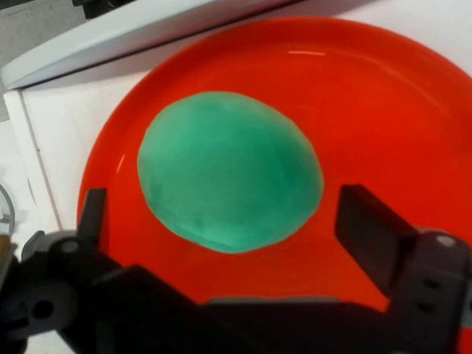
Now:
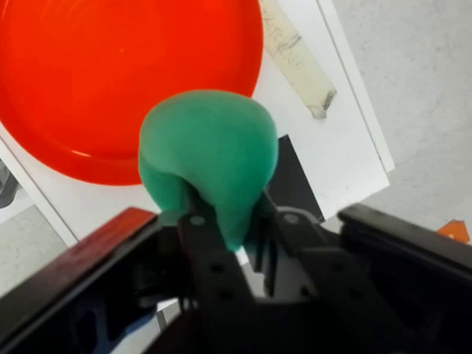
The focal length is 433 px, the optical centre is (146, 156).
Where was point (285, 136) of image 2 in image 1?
out of view
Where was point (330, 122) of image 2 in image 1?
out of view
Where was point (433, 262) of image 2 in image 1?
on the gripper
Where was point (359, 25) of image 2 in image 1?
out of view
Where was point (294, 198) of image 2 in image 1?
out of view
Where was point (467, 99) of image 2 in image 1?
out of view
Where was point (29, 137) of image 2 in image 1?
hidden
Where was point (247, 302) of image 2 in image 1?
on the gripper
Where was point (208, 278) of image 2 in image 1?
on the gripper
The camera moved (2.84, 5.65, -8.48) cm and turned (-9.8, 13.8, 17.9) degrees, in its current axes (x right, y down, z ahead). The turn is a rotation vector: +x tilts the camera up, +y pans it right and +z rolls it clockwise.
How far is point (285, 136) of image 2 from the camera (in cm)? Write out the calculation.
Match in image 1: out of view, so can't triangulate
Depth ≈ 32.9 cm
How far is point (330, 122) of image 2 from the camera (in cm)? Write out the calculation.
Match in image 1: out of view, so can't triangulate
Depth ≈ 32.8 cm
